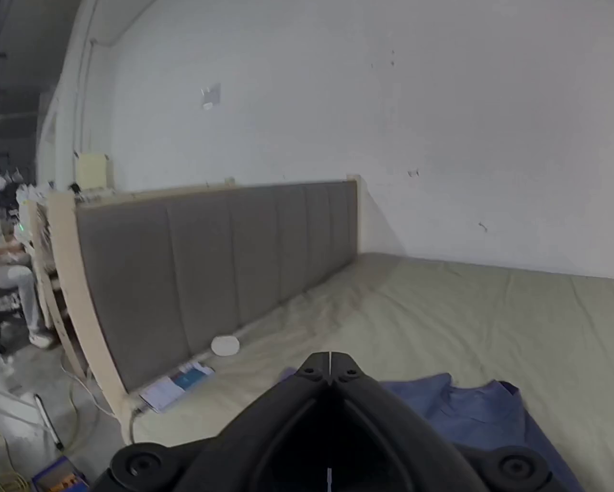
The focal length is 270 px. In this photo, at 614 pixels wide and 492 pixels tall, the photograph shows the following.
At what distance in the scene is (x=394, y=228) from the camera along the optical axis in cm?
125.9

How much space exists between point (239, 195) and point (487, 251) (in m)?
1.06

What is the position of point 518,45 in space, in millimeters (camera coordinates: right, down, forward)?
(905, -883, 720)

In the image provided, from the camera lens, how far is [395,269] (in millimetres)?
1061

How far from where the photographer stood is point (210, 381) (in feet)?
1.54

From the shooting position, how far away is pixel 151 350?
45.3 cm

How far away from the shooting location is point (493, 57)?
2.646 ft

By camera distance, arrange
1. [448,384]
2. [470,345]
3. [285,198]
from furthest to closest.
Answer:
[285,198]
[470,345]
[448,384]

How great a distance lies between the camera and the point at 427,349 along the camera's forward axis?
1.748 ft

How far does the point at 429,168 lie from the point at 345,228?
1.558 feet

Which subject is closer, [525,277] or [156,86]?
[525,277]

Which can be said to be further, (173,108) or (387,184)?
(173,108)

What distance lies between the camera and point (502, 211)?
968mm

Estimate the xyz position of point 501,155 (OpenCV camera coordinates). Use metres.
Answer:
(0.819, -0.384, 0.917)

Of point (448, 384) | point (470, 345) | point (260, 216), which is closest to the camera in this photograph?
point (448, 384)

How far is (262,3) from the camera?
1.34m

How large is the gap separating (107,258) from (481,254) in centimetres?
130.4

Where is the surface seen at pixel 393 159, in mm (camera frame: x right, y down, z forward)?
(402, -405, 1184)

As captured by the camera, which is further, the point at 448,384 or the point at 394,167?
the point at 394,167

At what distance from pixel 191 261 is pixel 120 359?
242 mm

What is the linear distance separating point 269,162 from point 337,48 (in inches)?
29.77

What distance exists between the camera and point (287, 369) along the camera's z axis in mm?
509

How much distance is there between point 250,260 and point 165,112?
7.108 ft
